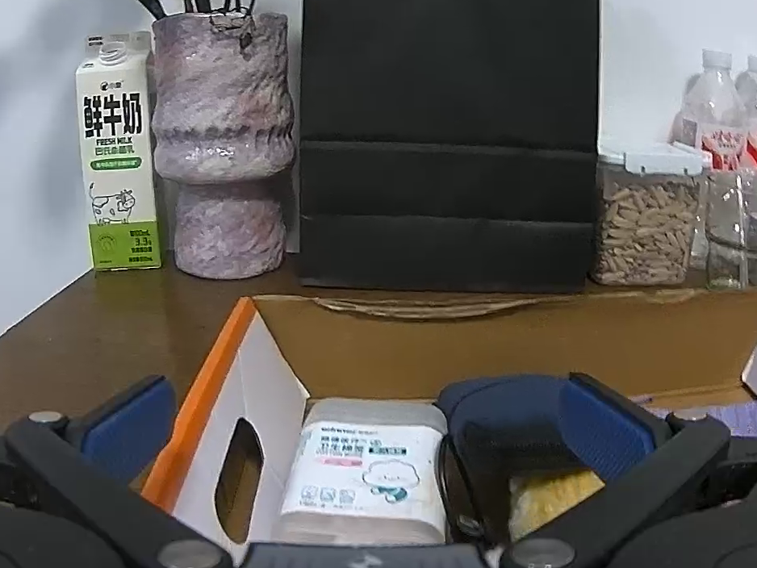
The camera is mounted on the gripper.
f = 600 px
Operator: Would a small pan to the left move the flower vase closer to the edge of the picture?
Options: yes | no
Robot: no
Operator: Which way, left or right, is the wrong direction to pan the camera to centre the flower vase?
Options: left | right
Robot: right
